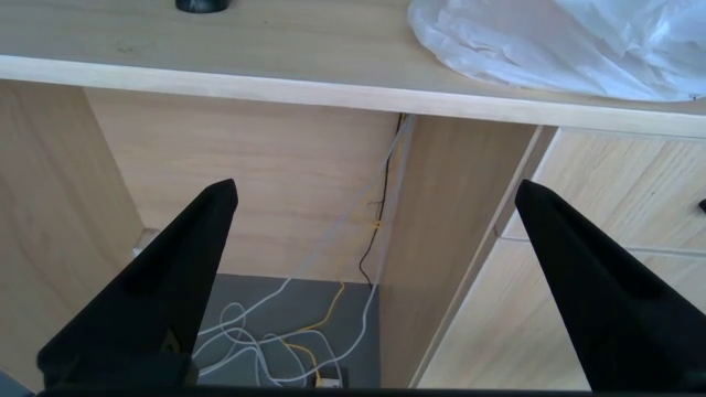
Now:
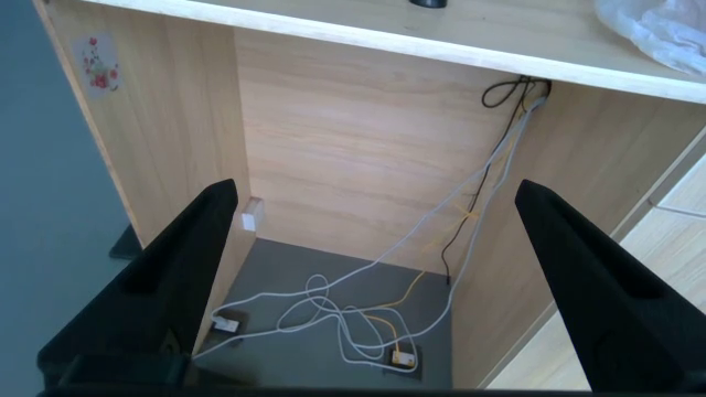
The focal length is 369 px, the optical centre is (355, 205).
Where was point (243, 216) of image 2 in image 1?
[134, 251]
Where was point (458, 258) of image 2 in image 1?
[377, 266]
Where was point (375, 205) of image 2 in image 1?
[280, 223]
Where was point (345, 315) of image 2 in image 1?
[263, 346]
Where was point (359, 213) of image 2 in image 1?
[265, 233]
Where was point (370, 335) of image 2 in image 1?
[290, 366]
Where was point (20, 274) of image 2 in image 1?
out of view
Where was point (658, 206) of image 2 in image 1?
[502, 237]
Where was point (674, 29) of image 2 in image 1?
[466, 32]
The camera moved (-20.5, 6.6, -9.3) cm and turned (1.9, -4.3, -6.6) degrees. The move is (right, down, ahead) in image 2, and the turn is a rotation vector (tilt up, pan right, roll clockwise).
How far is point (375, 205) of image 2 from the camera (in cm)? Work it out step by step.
Same point in image 1: (280, 223)
Lens distortion: small
Corrected for the turn = (280, 223) rotated by (-1.9, 4.3, 6.6) degrees = (306, 228)
Parallax in x = 306 - 375 = -69 px
Pixels from centre = 306 - 355 = -49 px
Depth = (focal length * move right - pixels from centre * move ahead) / parallax = (369 * (-20.5) - (-49) * (-9.3)) / (-69) = (-7564.5 - 455.7) / (-69) = -8020.2 / (-69) = 116.2 cm
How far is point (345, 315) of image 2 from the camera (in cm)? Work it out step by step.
Same point in image 1: (263, 346)
Lens distortion: small
Corrected for the turn = (263, 346) rotated by (-1.9, 4.3, 6.6) degrees = (275, 348)
Parallax in x = 275 - 345 = -70 px
Pixels from centre = 275 - 355 = -80 px
Depth = (focal length * move right - pixels from centre * move ahead) / parallax = (369 * (-20.5) - (-80) * (-9.3)) / (-70) = (-7564.5 - 744) / (-70) = -8308.5 / (-70) = 118.7 cm
